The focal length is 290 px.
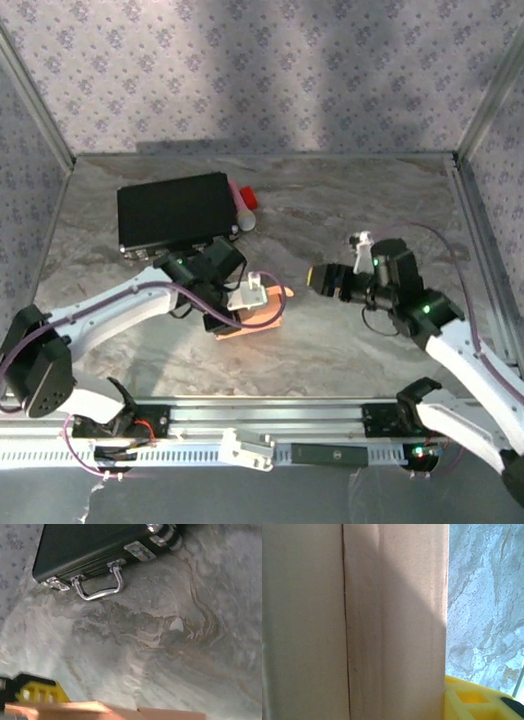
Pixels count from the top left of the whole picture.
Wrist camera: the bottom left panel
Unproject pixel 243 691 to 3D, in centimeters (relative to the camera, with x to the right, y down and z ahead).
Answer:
(10.9, 6.7, 26.5)

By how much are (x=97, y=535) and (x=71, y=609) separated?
0.531ft

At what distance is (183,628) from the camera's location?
34.1 cm

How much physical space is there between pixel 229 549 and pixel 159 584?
0.103 m

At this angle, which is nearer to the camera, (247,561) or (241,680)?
(241,680)

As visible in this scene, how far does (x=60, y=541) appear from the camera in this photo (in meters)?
0.498

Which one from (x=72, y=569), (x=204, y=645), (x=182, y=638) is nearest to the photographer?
(x=204, y=645)

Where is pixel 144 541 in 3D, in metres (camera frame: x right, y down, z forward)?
(0.018, -0.104, 0.373)

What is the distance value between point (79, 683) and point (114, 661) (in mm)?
78

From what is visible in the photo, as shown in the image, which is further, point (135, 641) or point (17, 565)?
point (17, 565)

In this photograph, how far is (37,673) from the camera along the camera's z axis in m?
0.539

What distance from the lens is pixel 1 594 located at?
2.485ft

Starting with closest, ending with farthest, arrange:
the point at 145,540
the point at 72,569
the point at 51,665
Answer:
the point at 145,540 → the point at 72,569 → the point at 51,665

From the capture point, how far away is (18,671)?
0.593 metres

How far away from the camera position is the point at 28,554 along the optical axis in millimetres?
797

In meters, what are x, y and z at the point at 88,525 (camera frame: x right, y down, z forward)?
(-0.064, -0.146, 0.449)

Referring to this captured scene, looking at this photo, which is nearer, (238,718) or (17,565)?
(238,718)

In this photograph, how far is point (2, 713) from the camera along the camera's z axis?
0.552ft

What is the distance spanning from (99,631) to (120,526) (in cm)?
16.0

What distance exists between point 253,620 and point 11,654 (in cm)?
53.5

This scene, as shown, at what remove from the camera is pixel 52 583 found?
1.713 feet

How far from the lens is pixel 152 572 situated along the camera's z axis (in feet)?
1.359
